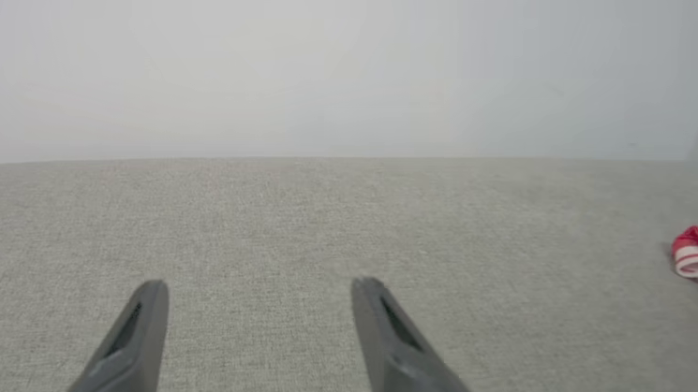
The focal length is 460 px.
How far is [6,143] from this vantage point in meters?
0.50

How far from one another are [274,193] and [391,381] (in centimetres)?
28.6

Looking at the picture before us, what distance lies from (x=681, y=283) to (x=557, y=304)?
89mm

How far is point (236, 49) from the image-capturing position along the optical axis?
1.725ft

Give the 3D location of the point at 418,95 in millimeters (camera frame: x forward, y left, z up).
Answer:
(619, -85, 128)

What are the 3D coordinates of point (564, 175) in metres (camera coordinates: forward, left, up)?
(0.439, -0.183, 0.018)

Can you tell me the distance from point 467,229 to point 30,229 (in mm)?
300

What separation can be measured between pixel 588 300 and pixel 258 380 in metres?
0.19

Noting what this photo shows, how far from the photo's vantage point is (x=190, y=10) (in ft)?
1.61

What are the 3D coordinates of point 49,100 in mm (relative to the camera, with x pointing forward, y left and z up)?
(493, 347, 115)

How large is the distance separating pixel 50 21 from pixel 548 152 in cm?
66.4

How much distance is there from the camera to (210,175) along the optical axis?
382 mm

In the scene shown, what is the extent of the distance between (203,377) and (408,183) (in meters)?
0.24

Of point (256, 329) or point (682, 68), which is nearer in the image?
point (256, 329)

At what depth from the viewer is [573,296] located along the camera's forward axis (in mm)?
284

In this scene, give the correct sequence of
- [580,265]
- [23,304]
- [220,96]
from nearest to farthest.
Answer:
[23,304] < [580,265] < [220,96]

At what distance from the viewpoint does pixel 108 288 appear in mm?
242

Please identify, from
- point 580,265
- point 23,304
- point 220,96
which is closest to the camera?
point 23,304

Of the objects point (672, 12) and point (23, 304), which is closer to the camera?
point (23, 304)

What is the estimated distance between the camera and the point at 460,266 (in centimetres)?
29.5

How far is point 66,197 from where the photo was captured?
13.00 inches

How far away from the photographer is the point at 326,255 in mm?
287

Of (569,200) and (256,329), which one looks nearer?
(256,329)
